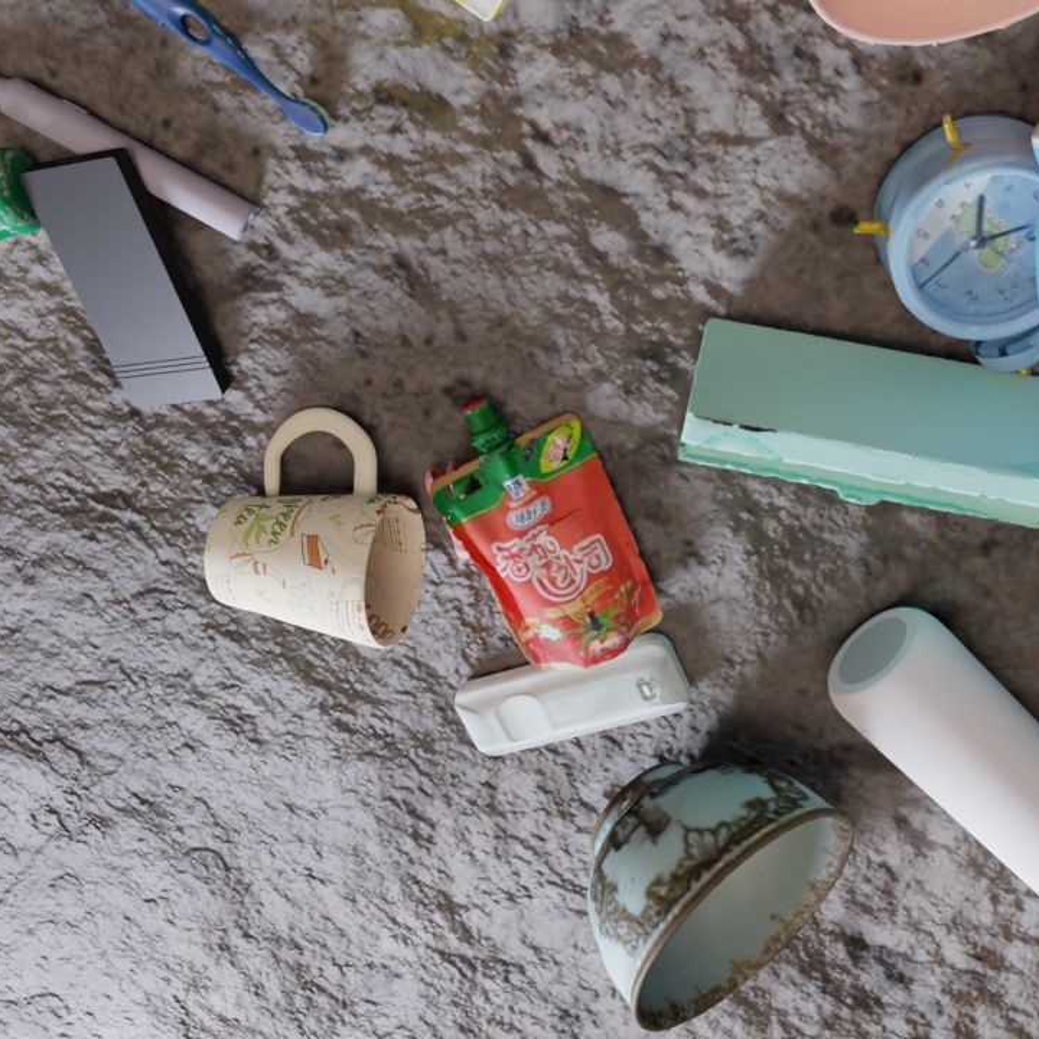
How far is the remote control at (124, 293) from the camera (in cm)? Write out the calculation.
Edges: (70, 158), (183, 403)
True size across the view ~ 13.6 cm
Size in the image = sqrt((183 - 70)**2 + (403 - 158)**2) = 270 px
Focal length ~ 1320 px
Distance from the camera = focal length * true size / size in the image = 1320 * 13.6 / 270 = 66.5 cm
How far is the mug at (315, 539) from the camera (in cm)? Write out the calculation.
Edges: (316, 408), (316, 632)
True size across the view ~ 11.9 cm
Size in the image = 632 - 408 = 224 px
Distance from the camera = focal length * true size / size in the image = 1320 * 11.9 / 224 = 70.1 cm
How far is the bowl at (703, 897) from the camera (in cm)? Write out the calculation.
Edges: (667, 763), (667, 1029)
True size across the view ~ 14.7 cm
Size in the image = 1029 - 763 = 266 px
Distance from the camera = focal length * true size / size in the image = 1320 * 14.7 / 266 = 72.9 cm
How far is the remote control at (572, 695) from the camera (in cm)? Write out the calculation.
Edges: (461, 723), (682, 666)
True size across the view ~ 12.9 cm
Size in the image = sqrt((682 - 461)**2 + (723 - 666)**2) = 228 px
Distance from the camera = focal length * true size / size in the image = 1320 * 12.9 / 228 = 74.7 cm
